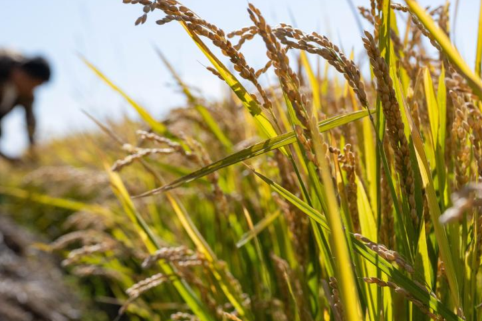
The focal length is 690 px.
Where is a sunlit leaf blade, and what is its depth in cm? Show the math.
Location: (256, 150)
Opposite edges: (135, 196), (366, 110)
Apparent span = sqrt((366 - 135)^2 + (196 - 110)^2) = 246 px
Real span ≈ 24.8 cm
Distance = focal length * real span / apparent span = 690 * 24.8 / 246 = 69.6 cm
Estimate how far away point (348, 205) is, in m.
0.71
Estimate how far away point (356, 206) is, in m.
0.71
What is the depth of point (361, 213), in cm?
71.6
